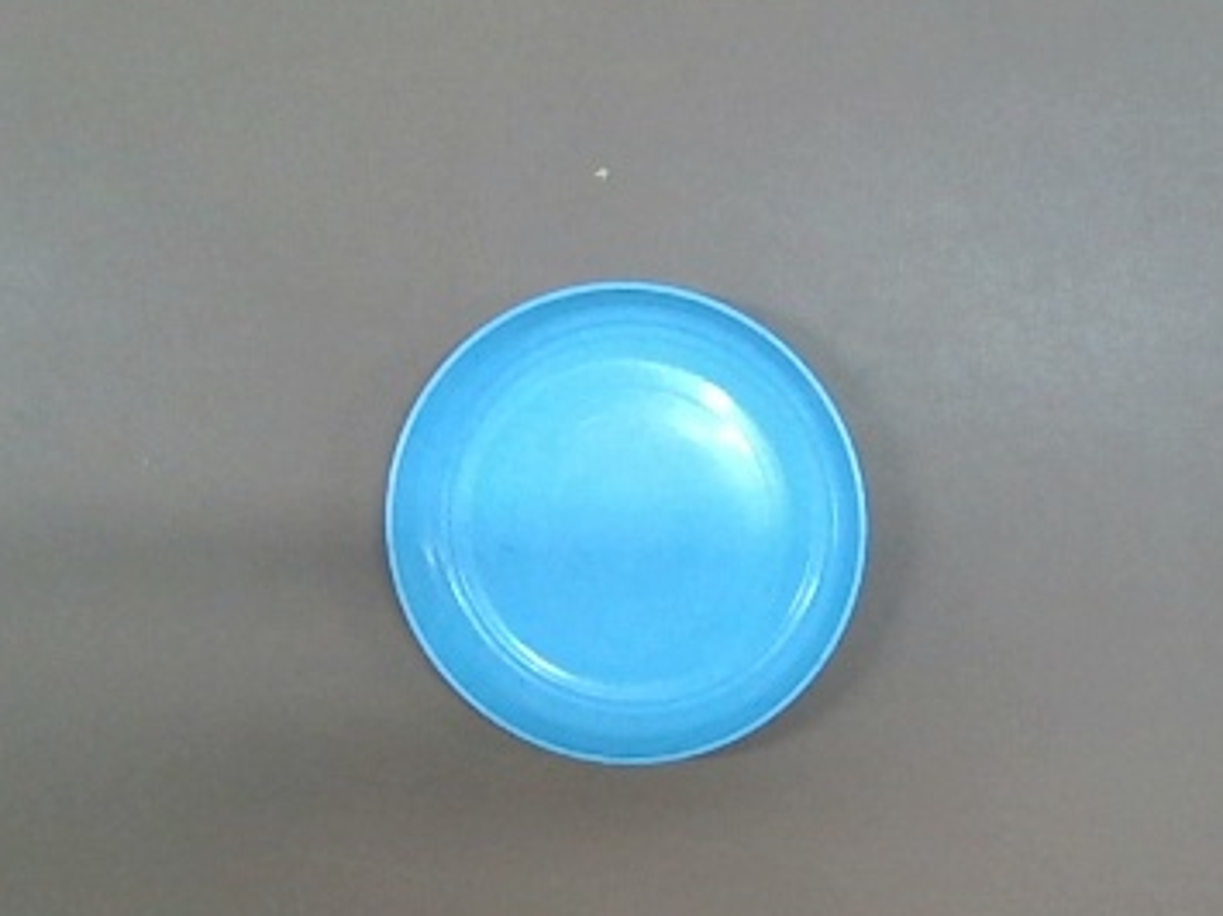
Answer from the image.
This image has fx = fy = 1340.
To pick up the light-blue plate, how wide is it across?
roughly 0.196m

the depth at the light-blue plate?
roughly 0.558m

